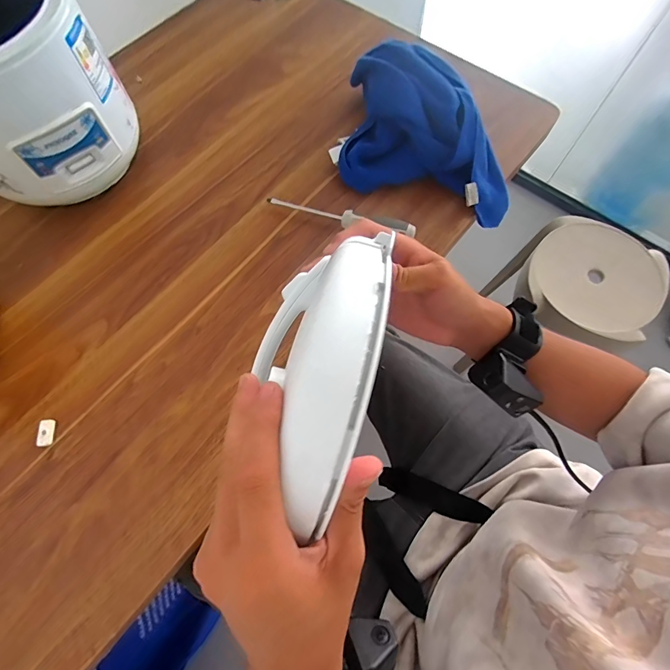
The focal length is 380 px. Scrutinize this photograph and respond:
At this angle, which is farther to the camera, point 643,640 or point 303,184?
point 303,184

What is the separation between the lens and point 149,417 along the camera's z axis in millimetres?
394

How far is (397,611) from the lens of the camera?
1.417ft

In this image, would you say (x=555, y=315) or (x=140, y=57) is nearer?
(x=140, y=57)

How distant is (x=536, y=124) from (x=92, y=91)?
58.2 cm

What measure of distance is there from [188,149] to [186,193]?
74mm

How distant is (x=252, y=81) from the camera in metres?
0.584

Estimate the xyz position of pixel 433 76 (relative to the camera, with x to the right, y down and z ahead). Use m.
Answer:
(0.114, -0.301, 0.441)

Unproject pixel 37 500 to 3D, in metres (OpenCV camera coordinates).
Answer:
(-0.289, 0.161, 0.369)

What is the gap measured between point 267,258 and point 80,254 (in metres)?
0.238

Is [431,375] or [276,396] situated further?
[431,375]

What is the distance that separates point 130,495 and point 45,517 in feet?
0.265

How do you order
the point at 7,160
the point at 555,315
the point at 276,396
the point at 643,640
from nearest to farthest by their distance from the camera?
1. the point at 276,396
2. the point at 643,640
3. the point at 7,160
4. the point at 555,315

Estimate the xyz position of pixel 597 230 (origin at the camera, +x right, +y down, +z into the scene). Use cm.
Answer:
(53.4, -21.2, 77.1)

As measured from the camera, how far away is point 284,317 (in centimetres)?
24.3

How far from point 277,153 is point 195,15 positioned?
0.379m

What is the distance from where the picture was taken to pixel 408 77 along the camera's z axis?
43.9cm

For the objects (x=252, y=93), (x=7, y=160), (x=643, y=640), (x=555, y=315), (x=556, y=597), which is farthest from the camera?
(x=555, y=315)

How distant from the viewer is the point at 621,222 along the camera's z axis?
1.301 meters

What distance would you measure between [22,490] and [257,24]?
0.754 metres

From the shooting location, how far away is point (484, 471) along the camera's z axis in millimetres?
502

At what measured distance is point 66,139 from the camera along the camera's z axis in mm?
405

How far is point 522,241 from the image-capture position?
1.400m
